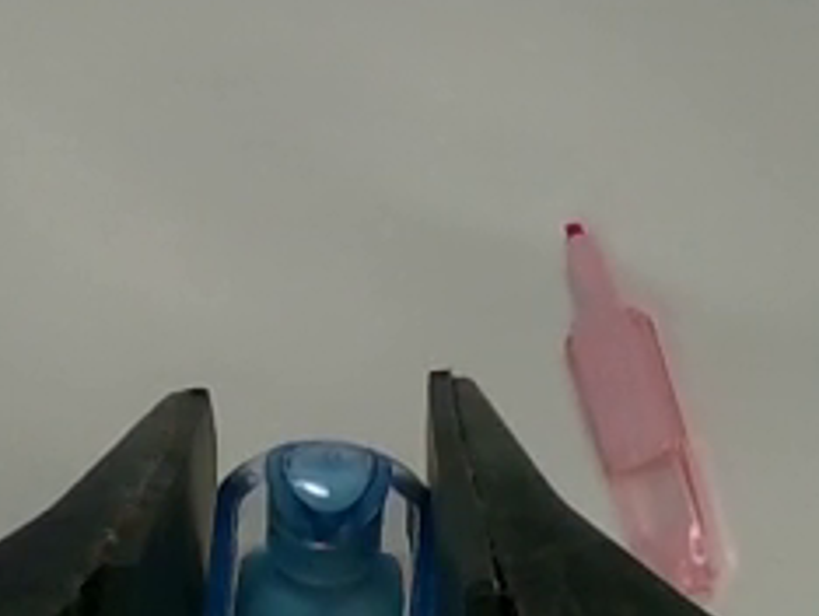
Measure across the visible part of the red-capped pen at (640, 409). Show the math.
True span ≈ 2.7 cm
Opposite edges: (588, 427), (677, 397)
Span in the image = √((677 − 588)² + (427 − 397)²) = 94 px
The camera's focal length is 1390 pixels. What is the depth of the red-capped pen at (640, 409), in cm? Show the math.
Depth = focal length × true span / span in the image = 1390 × 2.7 / 94 = 39.9 cm
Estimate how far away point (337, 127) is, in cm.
48.9
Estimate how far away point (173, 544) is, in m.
0.110
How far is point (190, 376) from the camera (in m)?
0.493
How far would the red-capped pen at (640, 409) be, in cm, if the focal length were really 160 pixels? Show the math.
Depth = focal length × true span / span in the image = 160 × 2.7 / 94 = 4.6 cm
